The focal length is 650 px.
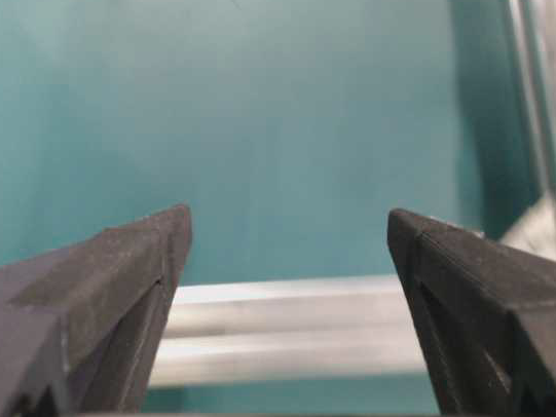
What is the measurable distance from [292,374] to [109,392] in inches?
5.10

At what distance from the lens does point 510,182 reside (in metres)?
0.270

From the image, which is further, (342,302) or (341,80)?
(341,80)

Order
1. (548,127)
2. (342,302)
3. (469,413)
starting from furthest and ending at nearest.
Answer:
1. (548,127)
2. (342,302)
3. (469,413)

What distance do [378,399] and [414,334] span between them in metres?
0.033

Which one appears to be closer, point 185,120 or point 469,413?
point 469,413

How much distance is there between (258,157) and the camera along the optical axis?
10.86 inches

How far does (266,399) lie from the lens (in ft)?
0.810

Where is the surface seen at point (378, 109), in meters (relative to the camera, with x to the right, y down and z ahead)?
(0.043, -0.043, 0.281)

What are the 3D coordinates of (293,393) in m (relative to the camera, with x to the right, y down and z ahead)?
(0.006, 0.070, 0.247)

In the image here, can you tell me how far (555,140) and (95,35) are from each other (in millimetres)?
203

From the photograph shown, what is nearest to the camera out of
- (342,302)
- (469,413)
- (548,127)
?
(469,413)

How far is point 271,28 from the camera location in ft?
0.965

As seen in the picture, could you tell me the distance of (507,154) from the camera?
0.897ft

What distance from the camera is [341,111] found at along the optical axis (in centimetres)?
28.1

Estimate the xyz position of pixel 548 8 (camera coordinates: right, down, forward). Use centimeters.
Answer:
(11.4, -8.4, 27.4)

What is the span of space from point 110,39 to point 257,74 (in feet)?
0.228

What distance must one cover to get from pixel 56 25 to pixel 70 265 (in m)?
0.213

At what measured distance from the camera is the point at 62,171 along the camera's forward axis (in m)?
0.276

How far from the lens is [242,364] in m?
0.232

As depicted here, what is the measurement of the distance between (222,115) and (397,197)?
0.270 feet

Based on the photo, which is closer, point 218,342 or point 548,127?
point 218,342

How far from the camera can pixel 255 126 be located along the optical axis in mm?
280
